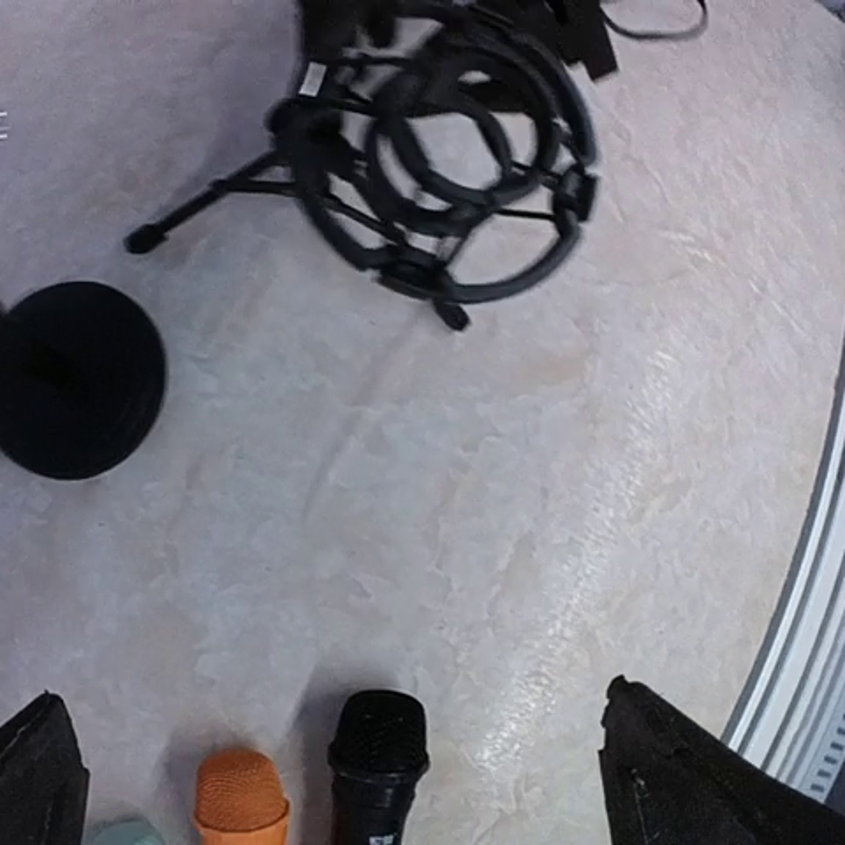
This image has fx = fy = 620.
Operator: If the arm picks up objects in order from the left of the image to the right, which does it grab first, the orange microphone at (243, 805) or the black microphone at (375, 756)?
A) the black microphone
B) the orange microphone
Robot: B)
Operator: If a pointer moved straight across the picture from right to left, would it pass the black microphone at (375, 756) before the orange microphone at (243, 805)?
A) no
B) yes
Robot: B)
